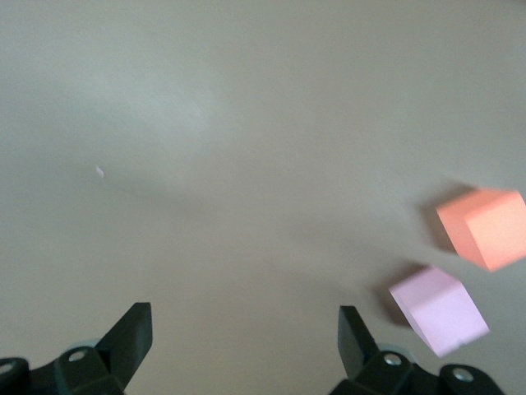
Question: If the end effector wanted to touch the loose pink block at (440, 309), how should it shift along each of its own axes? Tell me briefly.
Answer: Go 7.5 in right, 2.5 in down and 6.2 in forward.

